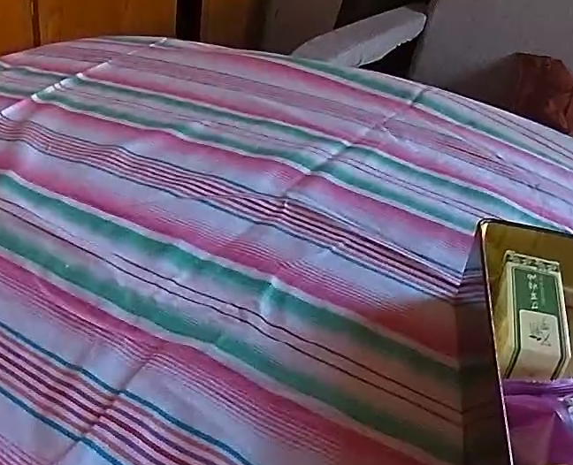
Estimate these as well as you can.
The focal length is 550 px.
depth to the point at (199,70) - 0.57 m.
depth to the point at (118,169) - 0.39 m.
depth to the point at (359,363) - 0.26 m.
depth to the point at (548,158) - 0.46 m.
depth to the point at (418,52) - 1.01 m.
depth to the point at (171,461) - 0.21 m.
